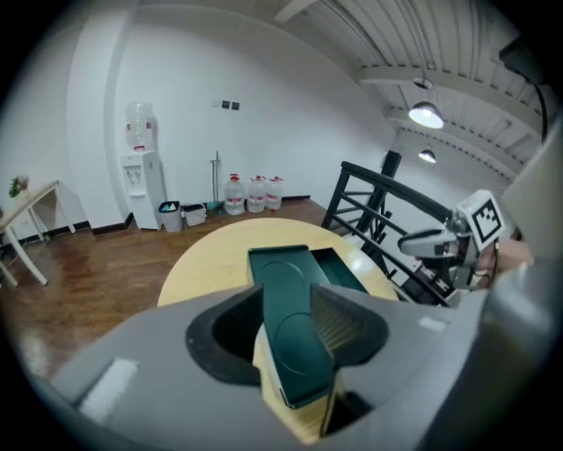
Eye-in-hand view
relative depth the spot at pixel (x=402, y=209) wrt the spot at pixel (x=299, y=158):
5.4 feet
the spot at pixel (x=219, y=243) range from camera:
1.1 feet
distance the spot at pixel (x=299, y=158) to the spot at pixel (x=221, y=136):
4.1 feet
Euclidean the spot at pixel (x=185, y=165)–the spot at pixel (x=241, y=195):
2.5 feet
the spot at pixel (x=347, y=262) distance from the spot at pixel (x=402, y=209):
17.2 feet
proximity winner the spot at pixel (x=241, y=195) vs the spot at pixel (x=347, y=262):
the spot at pixel (x=347, y=262)
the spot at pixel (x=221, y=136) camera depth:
4.2 feet
